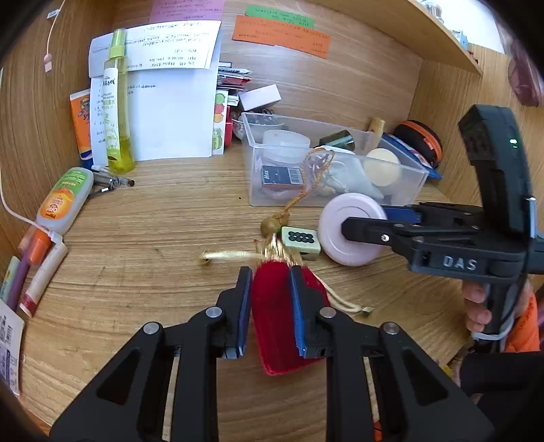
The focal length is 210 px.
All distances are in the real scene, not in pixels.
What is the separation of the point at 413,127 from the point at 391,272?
0.449 meters

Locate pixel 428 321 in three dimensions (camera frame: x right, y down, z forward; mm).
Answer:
(146, 95, 136)

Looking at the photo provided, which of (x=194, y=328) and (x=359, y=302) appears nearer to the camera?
(x=194, y=328)

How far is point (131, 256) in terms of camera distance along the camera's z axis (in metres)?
0.149

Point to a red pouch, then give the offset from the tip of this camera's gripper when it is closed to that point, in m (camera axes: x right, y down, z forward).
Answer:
(276, 323), offset (0.003, 0.020, -0.030)

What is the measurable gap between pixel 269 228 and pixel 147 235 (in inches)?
4.61

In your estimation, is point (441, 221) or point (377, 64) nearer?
point (441, 221)

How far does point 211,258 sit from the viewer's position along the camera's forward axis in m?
0.165

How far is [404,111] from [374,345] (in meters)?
0.660

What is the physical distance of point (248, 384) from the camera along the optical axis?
0.310ft

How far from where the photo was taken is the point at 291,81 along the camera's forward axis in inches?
14.88

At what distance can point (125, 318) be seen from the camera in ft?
0.351

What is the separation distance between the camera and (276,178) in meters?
0.213

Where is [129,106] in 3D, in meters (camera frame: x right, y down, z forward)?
(-0.216, -0.171, 0.226)

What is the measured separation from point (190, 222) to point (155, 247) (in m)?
0.045

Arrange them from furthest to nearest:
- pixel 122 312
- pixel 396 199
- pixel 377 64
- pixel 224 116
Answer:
pixel 377 64 > pixel 224 116 > pixel 396 199 > pixel 122 312

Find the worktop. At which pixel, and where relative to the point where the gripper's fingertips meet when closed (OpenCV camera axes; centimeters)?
(142, 259), offset (-10.9, -0.1, 1.9)

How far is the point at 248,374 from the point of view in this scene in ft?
0.327

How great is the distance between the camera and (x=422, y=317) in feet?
0.462
